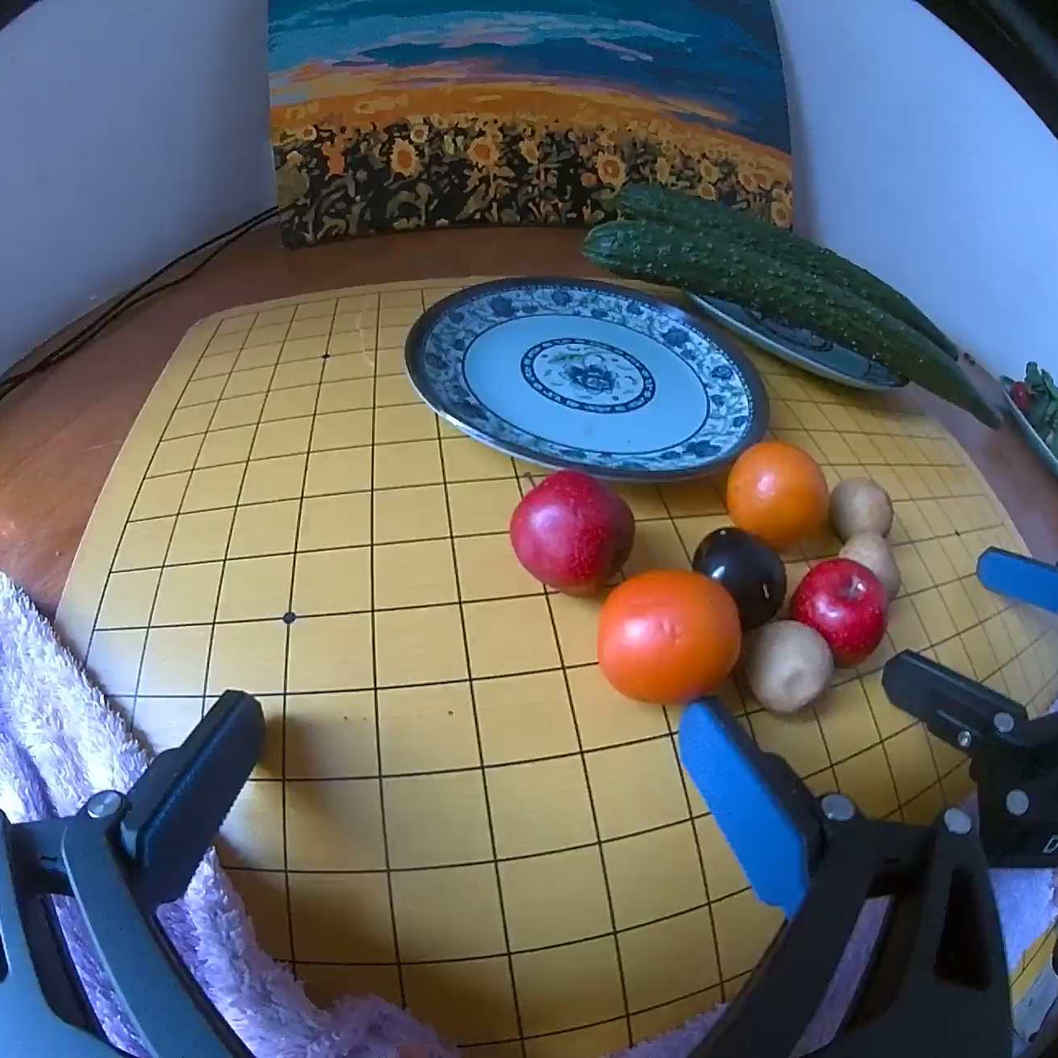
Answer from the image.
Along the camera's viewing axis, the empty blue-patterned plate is nineteen centimetres out.
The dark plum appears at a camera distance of eleven centimetres.
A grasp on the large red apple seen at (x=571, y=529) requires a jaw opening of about three centimetres.
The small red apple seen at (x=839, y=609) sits ten centimetres from the camera.
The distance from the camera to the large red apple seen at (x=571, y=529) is twelve centimetres.
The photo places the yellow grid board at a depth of fifteen centimetres.
